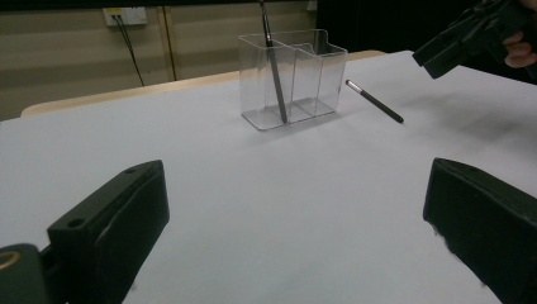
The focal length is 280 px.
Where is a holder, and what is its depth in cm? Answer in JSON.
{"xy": [310, 60], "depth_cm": 31.8}
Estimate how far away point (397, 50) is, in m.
1.300
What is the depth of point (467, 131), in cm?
35.8
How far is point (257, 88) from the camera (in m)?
0.308
